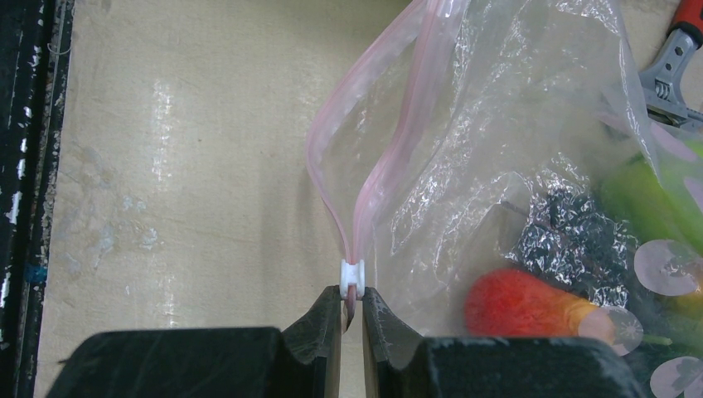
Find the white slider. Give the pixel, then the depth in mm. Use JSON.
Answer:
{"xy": [351, 276], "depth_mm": 134}

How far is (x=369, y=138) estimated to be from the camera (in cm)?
25.3

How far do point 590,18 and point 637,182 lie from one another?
0.141 meters

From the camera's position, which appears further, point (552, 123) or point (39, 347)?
point (552, 123)

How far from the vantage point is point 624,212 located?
0.884 ft

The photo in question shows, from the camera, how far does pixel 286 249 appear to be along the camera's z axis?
0.751 feet

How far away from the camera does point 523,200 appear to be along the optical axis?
266 mm

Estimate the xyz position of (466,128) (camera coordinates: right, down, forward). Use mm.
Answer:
(82, -56, 271)

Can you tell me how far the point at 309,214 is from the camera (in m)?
0.235

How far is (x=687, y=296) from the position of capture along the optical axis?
0.796 feet

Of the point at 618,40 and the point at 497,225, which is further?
the point at 618,40

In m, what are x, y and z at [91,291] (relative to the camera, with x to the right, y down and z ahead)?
(-0.154, 0.051, 0.206)

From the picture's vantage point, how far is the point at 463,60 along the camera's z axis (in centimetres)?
27.4

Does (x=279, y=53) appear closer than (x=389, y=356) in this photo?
No

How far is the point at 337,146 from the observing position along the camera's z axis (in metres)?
0.249

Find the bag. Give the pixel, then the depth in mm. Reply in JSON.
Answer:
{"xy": [497, 141], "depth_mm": 274}

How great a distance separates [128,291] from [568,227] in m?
0.296

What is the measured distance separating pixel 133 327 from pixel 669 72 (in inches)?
17.31

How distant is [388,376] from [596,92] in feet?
1.066
